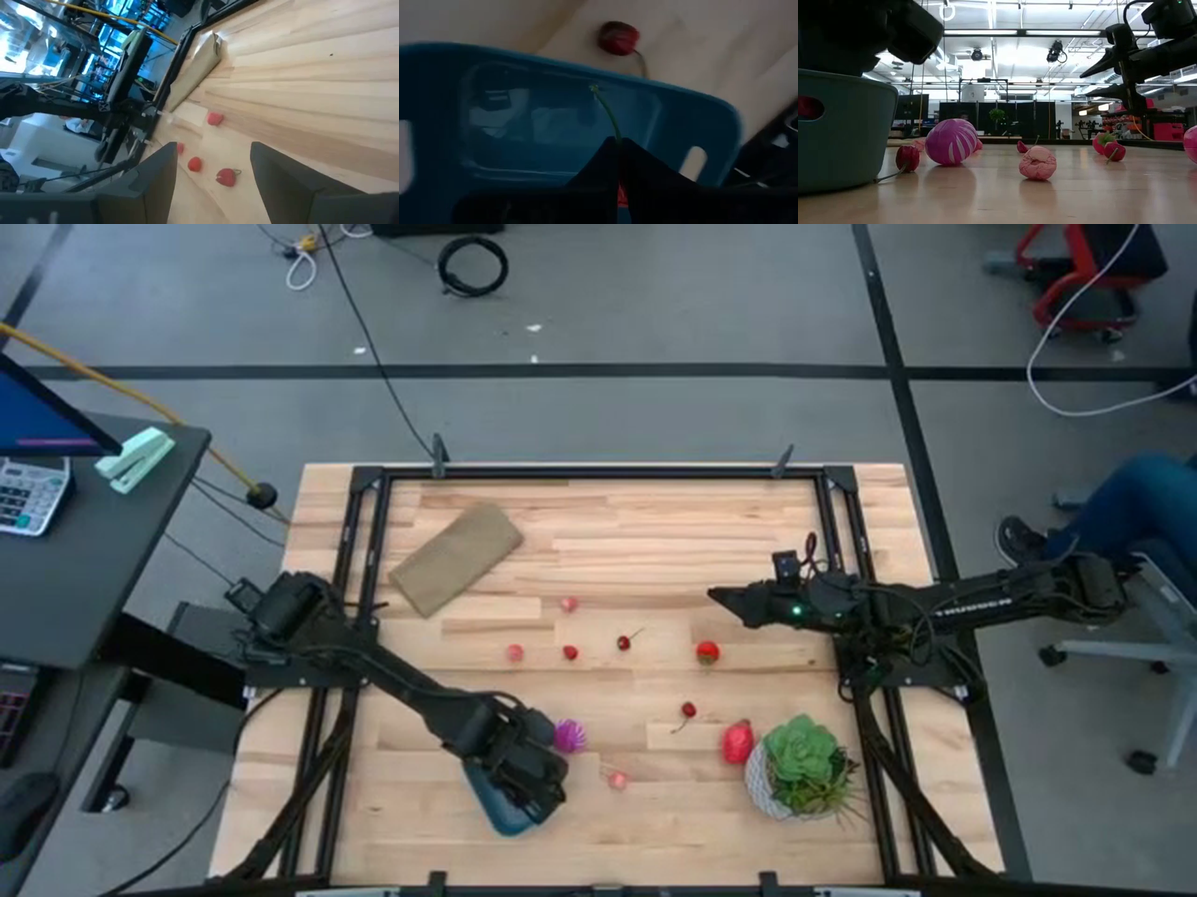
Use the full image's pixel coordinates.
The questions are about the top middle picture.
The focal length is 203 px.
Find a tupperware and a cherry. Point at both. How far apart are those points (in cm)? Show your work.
Tupperware: pixel (542, 124), depth ≈ 13.3 cm
Cherry: pixel (618, 37), depth ≈ 10.9 cm
Gap across the image ≈ 6.8 cm
Depth gap = 13.3 - 10.9 = 2.4 cm
Straight-line distance = √(gap across the image² + depth gap²) = √(6.8² + 2.4²) = 7.2 cm
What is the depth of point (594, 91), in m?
0.13
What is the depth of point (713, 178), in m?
0.11
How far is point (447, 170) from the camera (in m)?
0.11
